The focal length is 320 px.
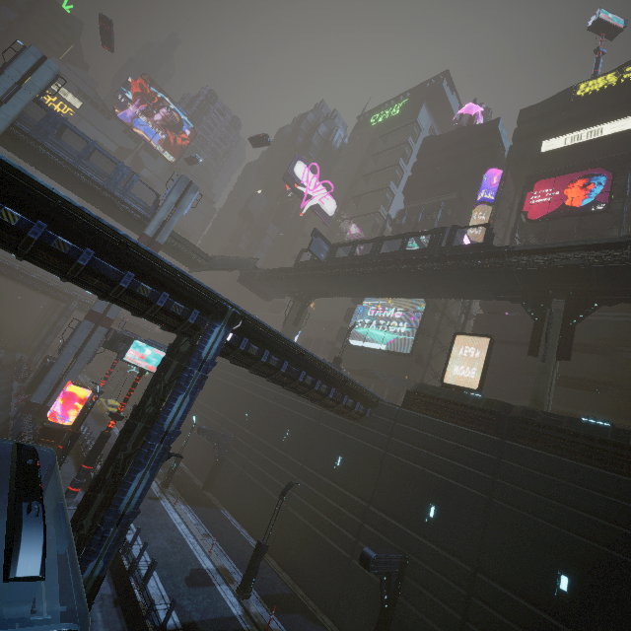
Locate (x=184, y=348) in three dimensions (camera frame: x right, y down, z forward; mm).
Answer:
(-6234, 1576, 15055)

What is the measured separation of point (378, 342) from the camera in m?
37.3

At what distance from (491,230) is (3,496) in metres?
29.1

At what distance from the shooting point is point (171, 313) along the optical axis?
40.4 feet

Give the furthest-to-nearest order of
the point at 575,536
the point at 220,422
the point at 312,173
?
the point at 312,173
the point at 220,422
the point at 575,536

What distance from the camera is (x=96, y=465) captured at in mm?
22172

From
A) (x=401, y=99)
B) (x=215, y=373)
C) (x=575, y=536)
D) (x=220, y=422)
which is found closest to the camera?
(x=575, y=536)

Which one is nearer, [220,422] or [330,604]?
[330,604]

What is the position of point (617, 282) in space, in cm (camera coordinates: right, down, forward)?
(1793, -196, 1872)

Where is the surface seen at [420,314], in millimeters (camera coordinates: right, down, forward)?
(11804, -166, 35469)

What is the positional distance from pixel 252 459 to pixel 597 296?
2715 centimetres

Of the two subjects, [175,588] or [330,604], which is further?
[330,604]

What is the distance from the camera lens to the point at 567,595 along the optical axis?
40.3 ft

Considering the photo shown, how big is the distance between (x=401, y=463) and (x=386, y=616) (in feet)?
22.5

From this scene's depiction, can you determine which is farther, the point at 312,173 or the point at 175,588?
the point at 312,173

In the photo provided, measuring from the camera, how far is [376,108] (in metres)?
79.8

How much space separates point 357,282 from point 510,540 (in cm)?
2315

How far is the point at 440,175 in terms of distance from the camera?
1780 inches

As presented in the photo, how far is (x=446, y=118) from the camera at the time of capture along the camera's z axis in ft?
232

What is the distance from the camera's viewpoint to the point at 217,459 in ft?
92.6

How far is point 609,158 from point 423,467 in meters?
36.9

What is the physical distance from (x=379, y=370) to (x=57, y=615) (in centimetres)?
3182

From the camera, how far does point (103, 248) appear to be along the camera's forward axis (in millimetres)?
10414
